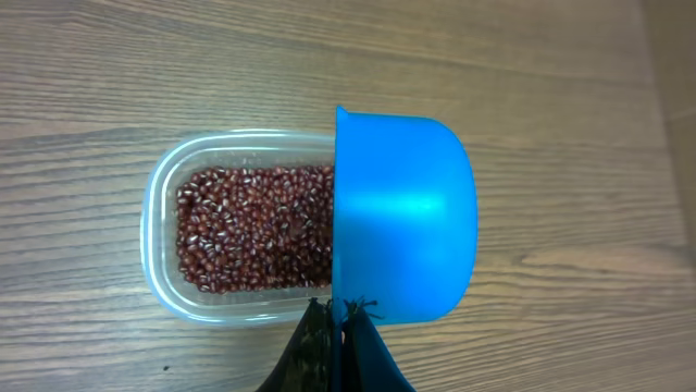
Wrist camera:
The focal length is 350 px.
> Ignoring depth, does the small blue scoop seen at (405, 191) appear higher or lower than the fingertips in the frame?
higher
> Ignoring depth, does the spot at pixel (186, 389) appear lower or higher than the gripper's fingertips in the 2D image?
lower
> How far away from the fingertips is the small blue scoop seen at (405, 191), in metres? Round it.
0.04 m
